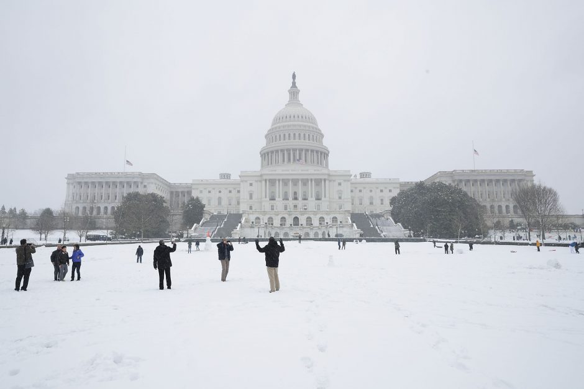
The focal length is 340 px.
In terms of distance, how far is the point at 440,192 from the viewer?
64.1 metres

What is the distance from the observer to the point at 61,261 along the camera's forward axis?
547 inches

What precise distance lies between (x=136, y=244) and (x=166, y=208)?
27358mm

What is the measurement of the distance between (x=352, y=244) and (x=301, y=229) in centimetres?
2966

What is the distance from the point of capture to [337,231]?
7350 centimetres

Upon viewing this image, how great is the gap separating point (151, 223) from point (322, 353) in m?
60.5

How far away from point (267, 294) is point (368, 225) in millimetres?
70701

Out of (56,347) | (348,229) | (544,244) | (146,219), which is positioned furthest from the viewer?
(348,229)

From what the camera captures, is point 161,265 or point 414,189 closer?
point 161,265

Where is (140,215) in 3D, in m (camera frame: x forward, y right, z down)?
(59.12, -26.27, 3.65)

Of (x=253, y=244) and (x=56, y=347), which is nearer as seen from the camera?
(x=56, y=347)

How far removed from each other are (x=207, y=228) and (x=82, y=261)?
55335 millimetres

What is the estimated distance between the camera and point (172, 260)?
23.2 meters

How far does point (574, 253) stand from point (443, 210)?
32.0 meters

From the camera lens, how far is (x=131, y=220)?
57.3m

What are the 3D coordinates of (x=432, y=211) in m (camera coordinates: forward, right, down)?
(60.88, 24.94, 3.10)

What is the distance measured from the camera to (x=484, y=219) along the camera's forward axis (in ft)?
204

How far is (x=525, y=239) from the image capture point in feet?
198

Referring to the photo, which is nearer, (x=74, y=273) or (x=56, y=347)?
(x=56, y=347)

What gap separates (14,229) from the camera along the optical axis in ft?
236

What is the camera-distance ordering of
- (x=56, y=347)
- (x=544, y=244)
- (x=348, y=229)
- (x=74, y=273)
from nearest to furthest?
(x=56, y=347) → (x=74, y=273) → (x=544, y=244) → (x=348, y=229)

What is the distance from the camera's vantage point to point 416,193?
70625 mm

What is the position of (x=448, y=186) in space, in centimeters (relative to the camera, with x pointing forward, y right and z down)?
(6744, 3094, -159)
